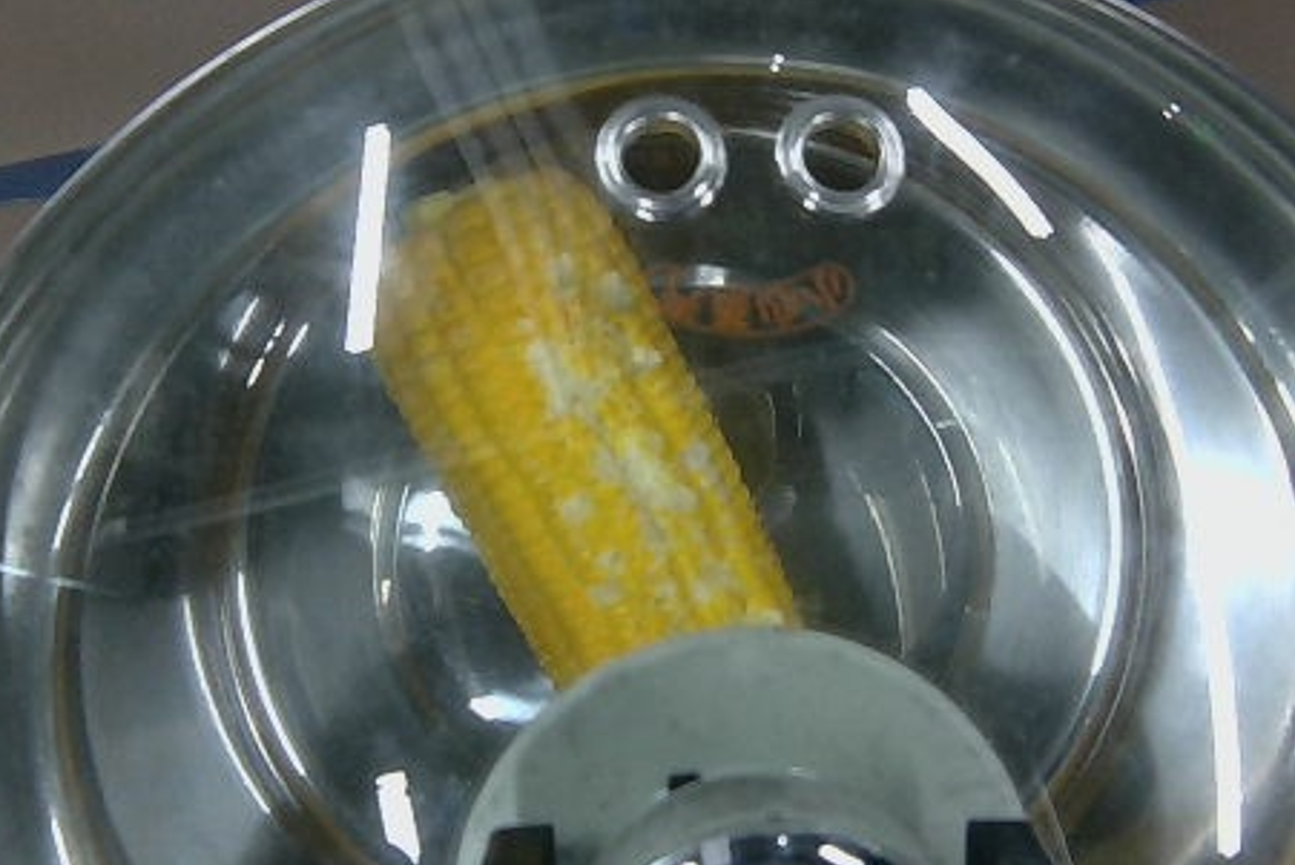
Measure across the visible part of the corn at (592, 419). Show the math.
Actual span ≈ 4.8 cm
Opposite edges: (448, 491), (688, 373)
Span in pixels = sqrt((688 - 448)^2 + (491 - 373)^2) = 267 px
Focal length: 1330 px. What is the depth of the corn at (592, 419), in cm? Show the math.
Distance from the camera = focal length * actual span / span in pixels = 1330 * 4.8 / 267 = 23.9 cm
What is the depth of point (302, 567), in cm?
25.6
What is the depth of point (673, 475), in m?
0.235
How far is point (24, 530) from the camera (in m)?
0.196
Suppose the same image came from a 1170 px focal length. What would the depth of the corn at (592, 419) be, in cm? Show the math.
Distance from the camera = focal length * actual span / span in pixels = 1170 * 4.8 / 267 = 21.0 cm
